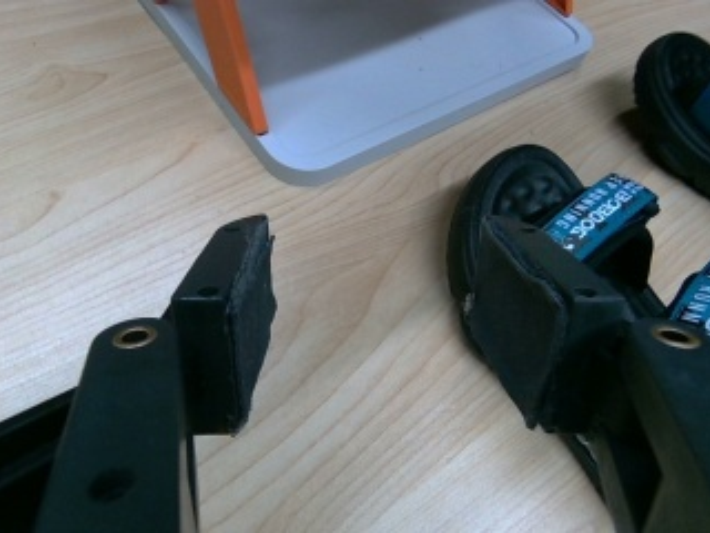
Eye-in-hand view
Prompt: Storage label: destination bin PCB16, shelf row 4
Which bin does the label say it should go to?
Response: The label says it should go to bin PCB16.

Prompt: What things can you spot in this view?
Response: Black sandals, gripper jaws, a pale board with orange supports, a wood-grain surface

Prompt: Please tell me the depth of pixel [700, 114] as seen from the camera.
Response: Depth: 263 mm.

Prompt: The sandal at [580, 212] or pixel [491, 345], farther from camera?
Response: The sandal at [580, 212] is deeper.

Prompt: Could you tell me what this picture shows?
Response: Two black gripper jaws reach over a light wood-grain surface, with black sandals with blue straps on the right and a pale grey board with orange supports at the top.

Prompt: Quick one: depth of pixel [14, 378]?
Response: Pixel [14, 378] sits about 166 mm away.

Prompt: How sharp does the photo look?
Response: The photo is a little soft and grainy, but the main things are still easy to make out.

